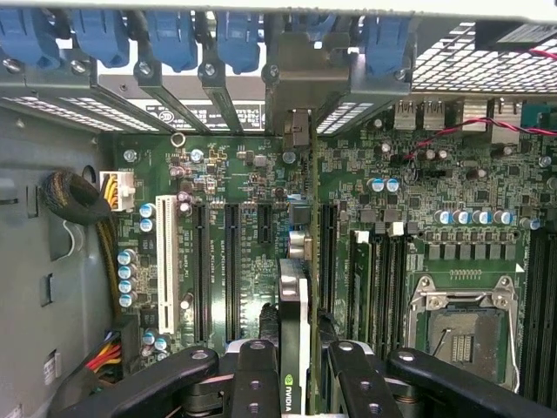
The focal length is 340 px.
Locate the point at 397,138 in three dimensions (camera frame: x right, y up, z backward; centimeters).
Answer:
(7.7, 4.8, -22.0)

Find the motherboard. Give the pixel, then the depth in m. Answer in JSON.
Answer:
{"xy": [253, 187], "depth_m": 0.221}

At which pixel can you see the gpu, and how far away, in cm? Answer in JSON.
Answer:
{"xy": [294, 319], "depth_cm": 13.3}

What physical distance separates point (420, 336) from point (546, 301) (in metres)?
0.091

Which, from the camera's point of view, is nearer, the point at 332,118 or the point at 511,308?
the point at 332,118

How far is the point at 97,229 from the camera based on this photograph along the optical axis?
0.209 metres

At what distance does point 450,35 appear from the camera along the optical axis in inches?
4.52

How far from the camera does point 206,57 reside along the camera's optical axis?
0.106 m

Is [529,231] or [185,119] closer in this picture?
[185,119]

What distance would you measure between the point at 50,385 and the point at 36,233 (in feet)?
0.248

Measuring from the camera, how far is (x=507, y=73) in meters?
0.153

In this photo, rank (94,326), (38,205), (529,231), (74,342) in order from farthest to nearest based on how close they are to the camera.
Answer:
(529,231)
(94,326)
(74,342)
(38,205)

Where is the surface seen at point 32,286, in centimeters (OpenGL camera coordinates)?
(-11.1, -3.3, -15.3)

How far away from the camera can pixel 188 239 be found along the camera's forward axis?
8.76 inches

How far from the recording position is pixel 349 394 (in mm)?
79

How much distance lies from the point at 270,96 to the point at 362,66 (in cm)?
3.4

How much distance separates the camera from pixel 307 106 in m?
0.137

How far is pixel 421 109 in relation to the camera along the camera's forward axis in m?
0.207

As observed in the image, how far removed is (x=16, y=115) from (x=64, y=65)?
5.5cm
